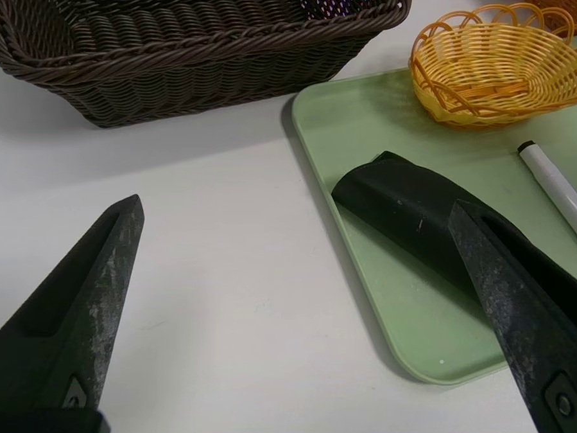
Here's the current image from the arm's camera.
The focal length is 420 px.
Where along the depth axis is the pouch at (405, 202), counting from the camera? Report lengths in millimetres.
Approx. 298 millimeters.
How far does the camera sit from the point at (450, 142)? Report lengths in millimetres.
Approx. 381 millimeters.
Compute the norm of the vector from the point at (450, 142) to the pouch at (405, 202). Report lengths in millimetres.
Approx. 118 millimeters.
